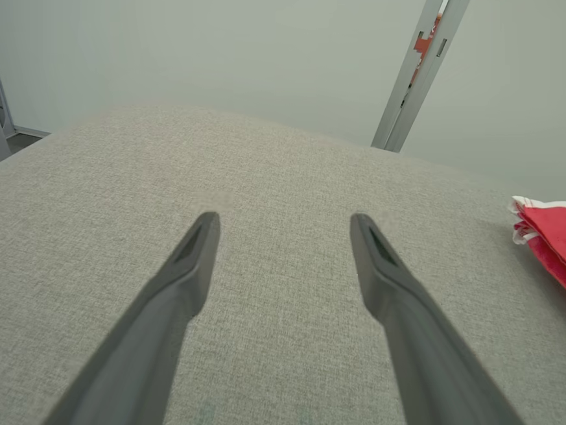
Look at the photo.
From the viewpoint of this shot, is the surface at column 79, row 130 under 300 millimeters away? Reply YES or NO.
NO
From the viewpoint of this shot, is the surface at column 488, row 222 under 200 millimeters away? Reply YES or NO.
NO
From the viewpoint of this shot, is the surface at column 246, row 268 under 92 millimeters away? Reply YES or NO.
NO
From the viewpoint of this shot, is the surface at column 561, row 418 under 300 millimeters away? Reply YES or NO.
YES
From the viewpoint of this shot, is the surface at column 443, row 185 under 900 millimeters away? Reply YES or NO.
YES
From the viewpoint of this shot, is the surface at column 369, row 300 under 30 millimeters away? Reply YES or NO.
NO
